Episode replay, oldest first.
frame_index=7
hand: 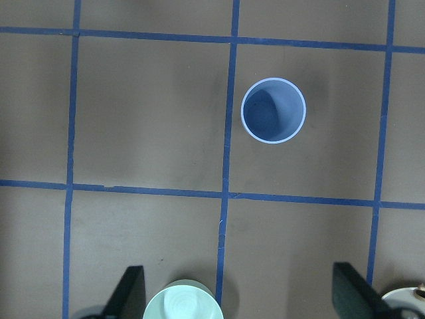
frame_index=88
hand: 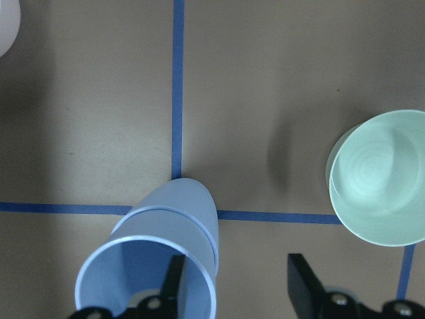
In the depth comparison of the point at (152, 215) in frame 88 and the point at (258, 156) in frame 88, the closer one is the point at (152, 215) in frame 88.
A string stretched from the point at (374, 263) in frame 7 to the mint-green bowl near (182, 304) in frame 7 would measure 12.3 inches.
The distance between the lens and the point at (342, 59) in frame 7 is 18.4 inches.
